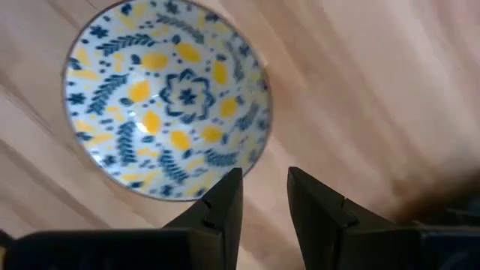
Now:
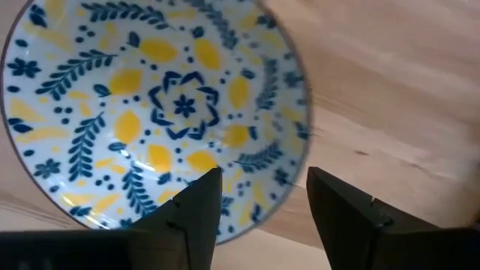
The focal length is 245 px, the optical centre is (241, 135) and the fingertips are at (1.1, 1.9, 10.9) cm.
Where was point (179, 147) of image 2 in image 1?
[169, 122]
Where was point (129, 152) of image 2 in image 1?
[132, 109]
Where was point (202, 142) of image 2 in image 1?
[187, 126]
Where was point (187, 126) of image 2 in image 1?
[183, 111]
